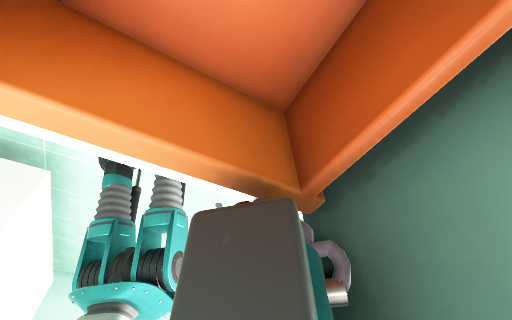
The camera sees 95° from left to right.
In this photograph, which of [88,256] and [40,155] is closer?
[88,256]

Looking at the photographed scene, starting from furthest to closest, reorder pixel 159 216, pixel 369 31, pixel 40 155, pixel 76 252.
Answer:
pixel 76 252 → pixel 40 155 → pixel 159 216 → pixel 369 31

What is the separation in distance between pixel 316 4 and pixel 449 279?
0.347ft

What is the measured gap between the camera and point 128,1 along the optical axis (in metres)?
0.096

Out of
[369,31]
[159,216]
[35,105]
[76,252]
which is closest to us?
[35,105]

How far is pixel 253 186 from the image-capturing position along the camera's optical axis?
90 mm

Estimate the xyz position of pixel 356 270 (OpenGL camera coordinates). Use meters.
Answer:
(0.035, -0.039, -0.083)

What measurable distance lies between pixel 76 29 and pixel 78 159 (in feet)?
5.359

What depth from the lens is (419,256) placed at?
6.7 centimetres

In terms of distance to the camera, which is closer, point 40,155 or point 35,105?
point 35,105

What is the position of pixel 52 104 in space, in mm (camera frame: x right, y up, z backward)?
(-55, 15, -64)

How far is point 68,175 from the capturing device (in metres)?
1.485

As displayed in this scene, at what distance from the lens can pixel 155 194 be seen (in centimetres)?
66.4

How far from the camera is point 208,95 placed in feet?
0.348

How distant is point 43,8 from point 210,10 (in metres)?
0.061

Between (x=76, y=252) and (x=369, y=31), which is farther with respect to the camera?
(x=76, y=252)

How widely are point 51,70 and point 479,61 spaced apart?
0.418 feet

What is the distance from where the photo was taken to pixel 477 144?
0.064m

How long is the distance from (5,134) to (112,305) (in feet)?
4.377

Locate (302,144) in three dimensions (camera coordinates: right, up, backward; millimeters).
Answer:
(21, 7, -105)

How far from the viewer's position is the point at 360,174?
0.096m

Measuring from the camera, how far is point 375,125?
7.2 centimetres
